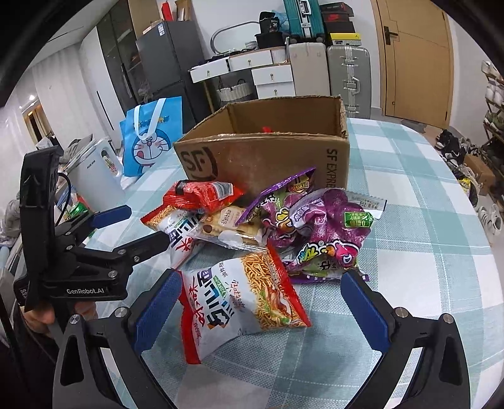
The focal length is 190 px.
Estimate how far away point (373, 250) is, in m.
0.20
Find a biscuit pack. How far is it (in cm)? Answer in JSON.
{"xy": [227, 228], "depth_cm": 19.2}
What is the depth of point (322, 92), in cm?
149.3
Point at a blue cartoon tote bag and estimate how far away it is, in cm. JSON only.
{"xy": [151, 138], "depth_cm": 57.8}
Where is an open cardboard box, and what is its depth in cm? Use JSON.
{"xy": [261, 154], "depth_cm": 19.7}
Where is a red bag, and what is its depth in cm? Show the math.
Location: (202, 193)
Endpoints: (202, 213), (203, 181)
Apparent size = sqrt((203 - 202)^2 + (213 - 181)^2) = 32 px
Physical size ≈ 3.4 cm
Distance = focal length * physical size / apparent size = 190 * 3.4 / 32 = 20.2 cm
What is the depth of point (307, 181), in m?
0.19
